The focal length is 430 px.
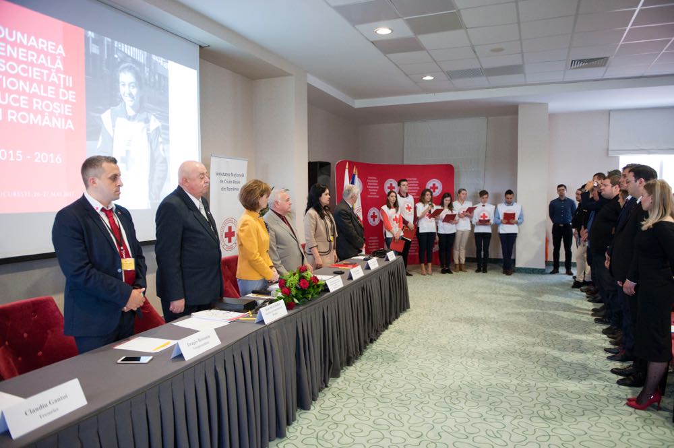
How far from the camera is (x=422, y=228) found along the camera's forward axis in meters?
7.77

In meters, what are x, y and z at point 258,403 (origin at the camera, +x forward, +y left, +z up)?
(2.12, 0.39, -0.88)

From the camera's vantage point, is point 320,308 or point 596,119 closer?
point 320,308

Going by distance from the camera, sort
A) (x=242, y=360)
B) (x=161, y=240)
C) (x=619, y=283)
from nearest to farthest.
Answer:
1. (x=242, y=360)
2. (x=161, y=240)
3. (x=619, y=283)

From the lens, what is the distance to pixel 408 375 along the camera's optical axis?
326cm

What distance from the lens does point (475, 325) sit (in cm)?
459

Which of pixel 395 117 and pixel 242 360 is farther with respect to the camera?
pixel 395 117

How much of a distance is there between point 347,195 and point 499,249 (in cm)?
543

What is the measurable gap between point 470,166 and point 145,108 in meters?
6.93

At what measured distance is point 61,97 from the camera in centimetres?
315

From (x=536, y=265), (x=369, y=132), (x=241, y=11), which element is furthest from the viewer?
(x=369, y=132)

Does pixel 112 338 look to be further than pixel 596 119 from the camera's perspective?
No

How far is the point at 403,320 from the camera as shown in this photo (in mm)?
4766

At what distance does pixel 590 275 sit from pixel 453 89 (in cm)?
362

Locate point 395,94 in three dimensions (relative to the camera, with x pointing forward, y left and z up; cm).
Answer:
(767, -105, 230)

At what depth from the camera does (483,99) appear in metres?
7.43

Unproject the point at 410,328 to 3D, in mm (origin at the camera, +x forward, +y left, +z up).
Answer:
(4465, -763, -1080)

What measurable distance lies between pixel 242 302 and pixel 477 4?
11.2 ft

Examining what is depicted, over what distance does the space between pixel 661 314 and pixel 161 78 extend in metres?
4.38

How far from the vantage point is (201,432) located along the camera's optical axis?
1.76m

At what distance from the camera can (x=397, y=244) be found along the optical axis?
7.34 meters

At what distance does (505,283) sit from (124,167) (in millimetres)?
5674

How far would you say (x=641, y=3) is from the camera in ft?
12.8
